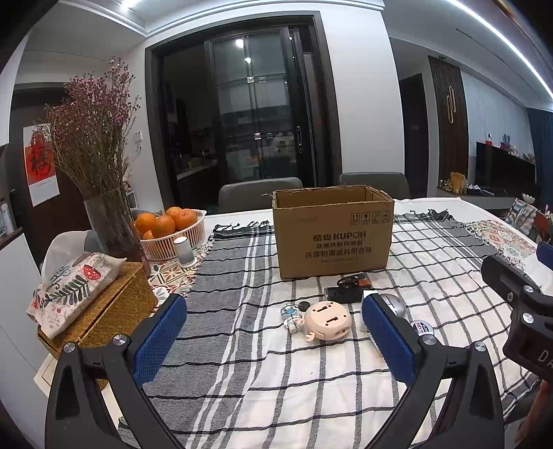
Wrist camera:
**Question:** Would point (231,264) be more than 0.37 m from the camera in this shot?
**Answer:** Yes

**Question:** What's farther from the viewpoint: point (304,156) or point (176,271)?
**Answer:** Point (304,156)

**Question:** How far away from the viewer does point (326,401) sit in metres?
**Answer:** 0.19 m

